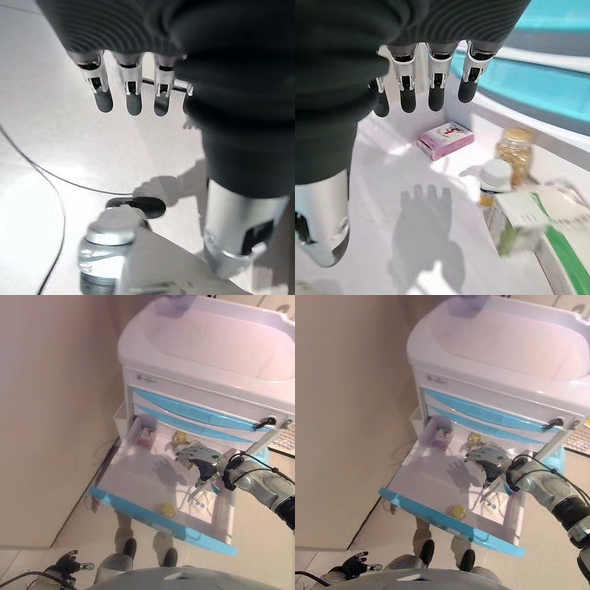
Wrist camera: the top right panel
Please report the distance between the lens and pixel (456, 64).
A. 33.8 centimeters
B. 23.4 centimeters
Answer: A
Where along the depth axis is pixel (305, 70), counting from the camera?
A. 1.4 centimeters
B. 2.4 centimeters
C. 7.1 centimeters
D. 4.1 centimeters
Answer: D
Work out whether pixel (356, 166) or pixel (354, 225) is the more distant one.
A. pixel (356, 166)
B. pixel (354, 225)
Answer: A
